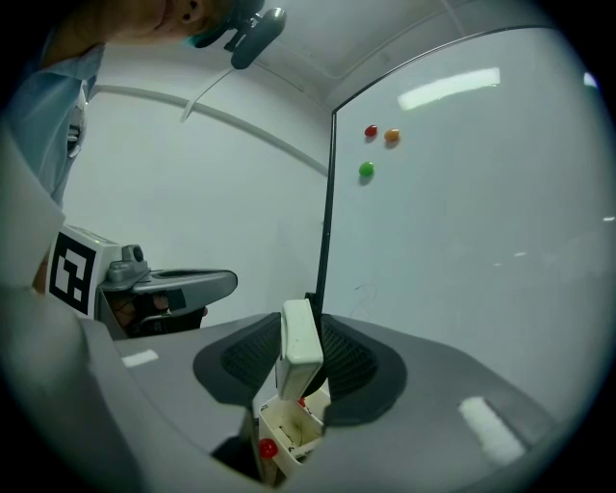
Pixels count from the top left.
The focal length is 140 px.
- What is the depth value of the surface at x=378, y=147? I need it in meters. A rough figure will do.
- approx. 0.22 metres
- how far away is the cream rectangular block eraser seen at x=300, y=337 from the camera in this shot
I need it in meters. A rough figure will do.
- approx. 0.10 metres
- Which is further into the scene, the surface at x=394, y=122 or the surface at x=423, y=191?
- the surface at x=394, y=122
